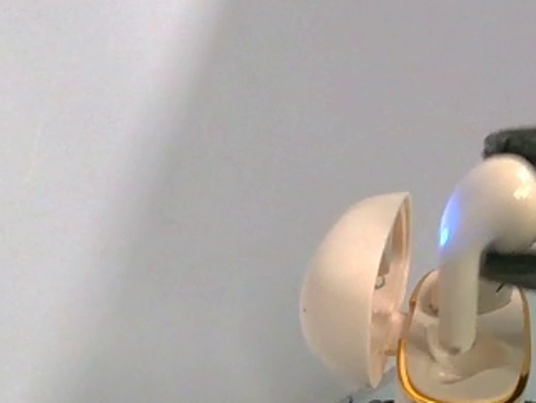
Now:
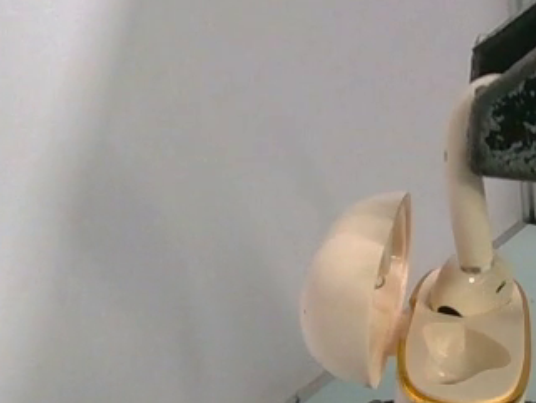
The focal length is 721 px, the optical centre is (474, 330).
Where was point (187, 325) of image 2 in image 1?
[250, 314]
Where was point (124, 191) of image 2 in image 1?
[204, 174]
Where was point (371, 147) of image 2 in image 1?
[443, 158]
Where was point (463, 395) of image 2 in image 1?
moved
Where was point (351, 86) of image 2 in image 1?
[429, 95]
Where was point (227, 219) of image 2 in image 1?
[299, 214]
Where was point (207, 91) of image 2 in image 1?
[293, 86]
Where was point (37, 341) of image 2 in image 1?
[107, 313]
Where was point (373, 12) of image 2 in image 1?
[456, 26]
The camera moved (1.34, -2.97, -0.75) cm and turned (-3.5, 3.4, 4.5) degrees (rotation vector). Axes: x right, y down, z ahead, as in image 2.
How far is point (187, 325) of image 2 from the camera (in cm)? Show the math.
In image 1: (250, 314)
Lens distortion: small
Without the rotation = (250, 314) rotated by (3.5, -3.4, -4.5) degrees = (199, 289)
Parallax in y = 289 - 325 = -36 px
Pixels from centre = 289 - 330 = -41 px
Depth = (focal length * move down - pixels from centre * move ahead) / parallax = (721 * (-2.97) - (-41) * (-0.75)) / (-36) = (-2141.37 - 30.75) / (-36) = -2172.12 / (-36) = 60.3 cm
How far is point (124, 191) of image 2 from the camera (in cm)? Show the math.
In image 1: (204, 174)
Lens distortion: small
Without the rotation = (204, 174) rotated by (3.5, -3.4, -4.5) degrees = (136, 147)
Parallax in y = 147 - 191 = -44 px
Pixels from centre = 147 - 330 = -183 px
Depth = (focal length * move down - pixels from centre * move ahead) / parallax = (721 * (-2.97) - (-183) * (-0.75)) / (-44) = (-2141.37 - 137.25) / (-44) = -2278.62 / (-44) = 51.8 cm
